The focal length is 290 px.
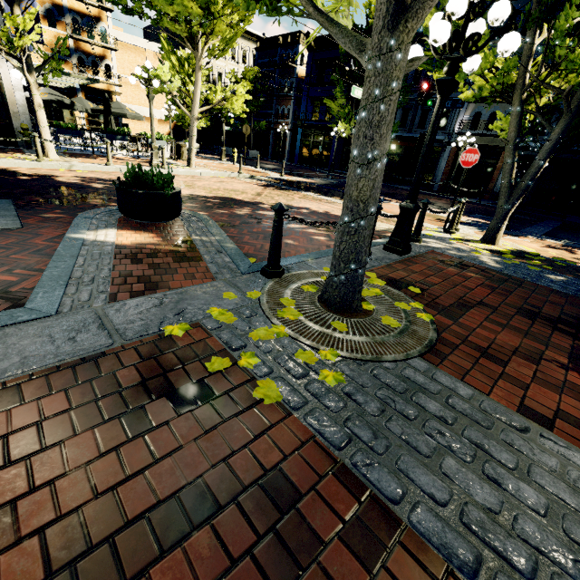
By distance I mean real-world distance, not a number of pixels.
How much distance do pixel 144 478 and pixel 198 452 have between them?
0.84ft

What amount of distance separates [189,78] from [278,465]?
16590 millimetres

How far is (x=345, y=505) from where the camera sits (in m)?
1.36

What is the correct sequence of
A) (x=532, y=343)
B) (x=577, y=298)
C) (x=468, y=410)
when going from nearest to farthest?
(x=468, y=410)
(x=532, y=343)
(x=577, y=298)

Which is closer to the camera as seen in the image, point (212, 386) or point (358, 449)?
point (358, 449)

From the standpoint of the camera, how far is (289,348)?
2.34 m

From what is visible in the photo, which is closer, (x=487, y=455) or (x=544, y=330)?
(x=487, y=455)

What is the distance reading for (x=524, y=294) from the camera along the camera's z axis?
13.9ft

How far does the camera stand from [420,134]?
5387 millimetres

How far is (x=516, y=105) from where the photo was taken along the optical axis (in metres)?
6.00

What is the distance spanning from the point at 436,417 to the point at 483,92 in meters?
7.31

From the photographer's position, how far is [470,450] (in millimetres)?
1694

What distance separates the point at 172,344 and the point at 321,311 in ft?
4.67

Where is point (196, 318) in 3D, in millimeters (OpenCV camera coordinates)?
(-825, 251, 2551)

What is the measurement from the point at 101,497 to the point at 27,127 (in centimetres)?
1618

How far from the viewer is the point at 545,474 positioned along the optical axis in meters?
1.62

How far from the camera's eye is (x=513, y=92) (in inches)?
247

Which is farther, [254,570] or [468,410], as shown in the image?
[468,410]

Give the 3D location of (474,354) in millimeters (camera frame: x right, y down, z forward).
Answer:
(1682, 591, 2645)

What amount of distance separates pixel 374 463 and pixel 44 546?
146cm

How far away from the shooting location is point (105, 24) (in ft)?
79.4

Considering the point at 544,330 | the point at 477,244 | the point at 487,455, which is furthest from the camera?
the point at 477,244

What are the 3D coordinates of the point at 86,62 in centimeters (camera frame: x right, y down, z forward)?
(-1708, -1906, 2434)
